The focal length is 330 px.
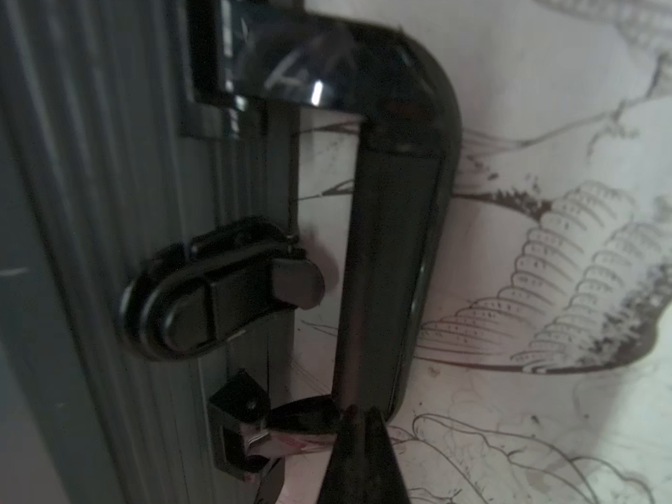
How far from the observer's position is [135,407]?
3.90 inches

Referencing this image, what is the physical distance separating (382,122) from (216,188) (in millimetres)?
50

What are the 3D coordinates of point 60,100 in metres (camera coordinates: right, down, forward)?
(-0.050, -0.026, 0.064)

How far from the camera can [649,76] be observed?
63 millimetres

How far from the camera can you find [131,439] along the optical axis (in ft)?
0.332

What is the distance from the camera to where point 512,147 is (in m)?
0.082

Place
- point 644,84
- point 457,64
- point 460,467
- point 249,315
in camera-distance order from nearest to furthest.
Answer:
point 644,84, point 457,64, point 249,315, point 460,467

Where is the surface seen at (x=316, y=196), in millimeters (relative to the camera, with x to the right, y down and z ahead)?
(-7, -20, 128)

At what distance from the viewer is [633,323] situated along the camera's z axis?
0.078 m

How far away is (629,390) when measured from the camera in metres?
0.083

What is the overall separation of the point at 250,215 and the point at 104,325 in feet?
0.151

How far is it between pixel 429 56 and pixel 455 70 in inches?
0.56

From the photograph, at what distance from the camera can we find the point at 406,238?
3.53 inches

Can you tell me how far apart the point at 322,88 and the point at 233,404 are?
104 millimetres

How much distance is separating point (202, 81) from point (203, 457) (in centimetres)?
12.2

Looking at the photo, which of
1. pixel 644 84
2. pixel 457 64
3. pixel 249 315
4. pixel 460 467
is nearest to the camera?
pixel 644 84

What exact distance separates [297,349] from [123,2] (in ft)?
0.448

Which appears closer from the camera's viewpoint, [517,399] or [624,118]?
[624,118]

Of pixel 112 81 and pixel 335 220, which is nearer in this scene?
pixel 112 81

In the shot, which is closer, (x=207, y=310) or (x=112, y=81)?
(x=112, y=81)

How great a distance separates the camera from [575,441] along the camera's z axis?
3.81 inches

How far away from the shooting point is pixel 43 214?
0.223ft

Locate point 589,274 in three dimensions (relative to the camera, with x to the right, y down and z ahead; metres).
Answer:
(0.067, 0.006, 0.081)
